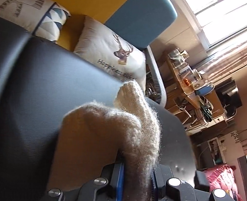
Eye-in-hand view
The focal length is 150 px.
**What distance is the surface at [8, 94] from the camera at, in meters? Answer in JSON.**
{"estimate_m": 0.22}

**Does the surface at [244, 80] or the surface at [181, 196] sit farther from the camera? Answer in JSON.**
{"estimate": "surface at [244, 80]"}

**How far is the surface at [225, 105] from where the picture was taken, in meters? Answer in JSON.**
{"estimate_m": 2.11}

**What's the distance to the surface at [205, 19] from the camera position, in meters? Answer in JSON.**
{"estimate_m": 1.21}

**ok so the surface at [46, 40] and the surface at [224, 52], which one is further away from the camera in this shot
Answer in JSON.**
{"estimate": "surface at [224, 52]"}

